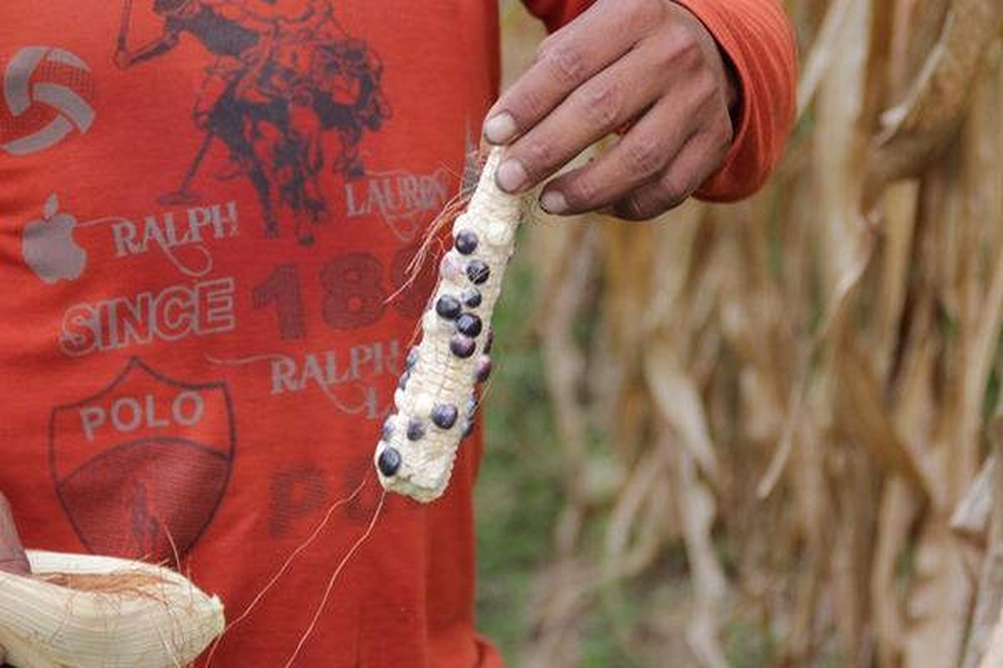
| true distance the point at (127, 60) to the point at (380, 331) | 0.156 m. |
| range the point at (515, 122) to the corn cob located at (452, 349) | 0.097 m. |
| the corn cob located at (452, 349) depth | 0.915 m. |
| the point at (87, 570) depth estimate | 0.938 m. |
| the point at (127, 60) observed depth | 0.964 m. |
